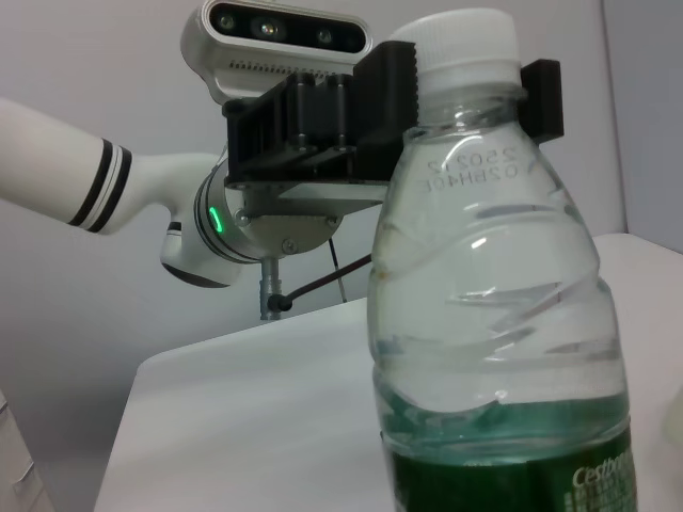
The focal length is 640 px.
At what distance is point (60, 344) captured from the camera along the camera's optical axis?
29.13 inches

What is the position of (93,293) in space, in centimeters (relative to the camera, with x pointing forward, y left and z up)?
(72.8, 28.6, -4.1)

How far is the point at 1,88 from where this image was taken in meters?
0.688

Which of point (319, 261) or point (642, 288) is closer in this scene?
point (642, 288)

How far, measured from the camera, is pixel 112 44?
0.694m

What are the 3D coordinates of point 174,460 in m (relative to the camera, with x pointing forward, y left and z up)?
(0.523, 0.140, -0.163)

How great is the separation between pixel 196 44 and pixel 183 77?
0.544 m

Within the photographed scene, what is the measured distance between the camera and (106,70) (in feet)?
2.294

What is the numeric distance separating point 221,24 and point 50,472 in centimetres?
74.0

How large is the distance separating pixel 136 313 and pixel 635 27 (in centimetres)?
62.7

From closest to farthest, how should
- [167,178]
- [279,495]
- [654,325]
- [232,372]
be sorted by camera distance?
[167,178]
[279,495]
[654,325]
[232,372]

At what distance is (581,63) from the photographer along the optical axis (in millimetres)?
750

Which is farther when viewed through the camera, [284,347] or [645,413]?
[284,347]

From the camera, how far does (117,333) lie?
2.443ft

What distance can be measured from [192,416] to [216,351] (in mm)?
129

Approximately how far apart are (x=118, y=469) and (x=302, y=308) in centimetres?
31.3

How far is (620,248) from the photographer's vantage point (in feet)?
2.436

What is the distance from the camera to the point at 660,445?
1.379ft

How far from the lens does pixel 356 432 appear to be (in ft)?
1.658

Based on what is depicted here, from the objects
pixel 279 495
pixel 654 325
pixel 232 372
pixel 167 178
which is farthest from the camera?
pixel 232 372

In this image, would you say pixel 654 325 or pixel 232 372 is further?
pixel 232 372

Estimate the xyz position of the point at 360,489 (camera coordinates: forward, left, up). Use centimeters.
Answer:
(44.1, -0.8, -15.7)

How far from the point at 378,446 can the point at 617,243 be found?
0.431 m
